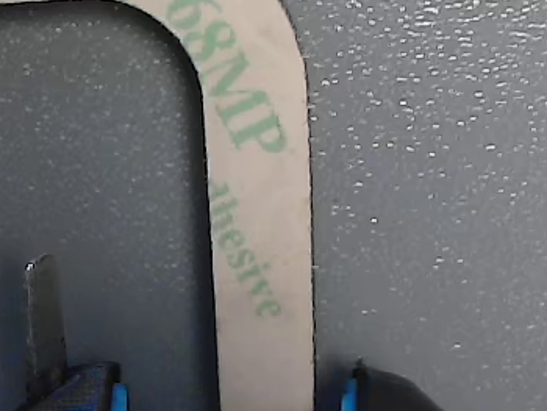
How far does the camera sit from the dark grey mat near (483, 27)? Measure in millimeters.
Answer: 116
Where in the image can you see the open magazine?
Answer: not found
